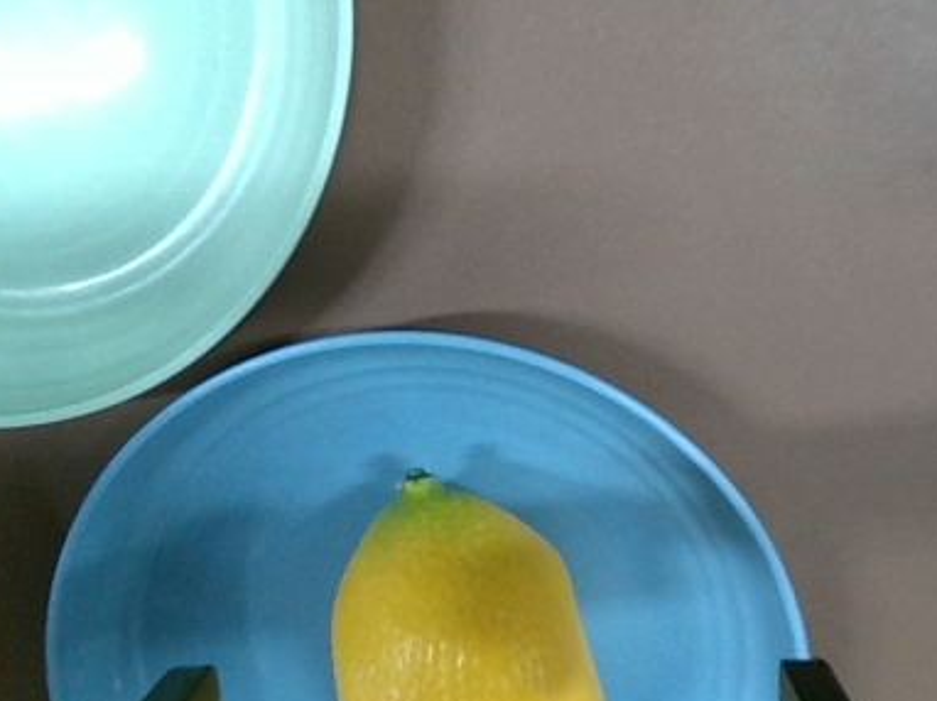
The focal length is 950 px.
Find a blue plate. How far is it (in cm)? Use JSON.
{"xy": [212, 540], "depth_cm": 25.4}
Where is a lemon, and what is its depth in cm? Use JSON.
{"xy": [469, 692], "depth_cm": 19.9}
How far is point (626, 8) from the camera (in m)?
0.224
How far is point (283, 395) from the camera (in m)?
0.236
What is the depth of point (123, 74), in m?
0.227
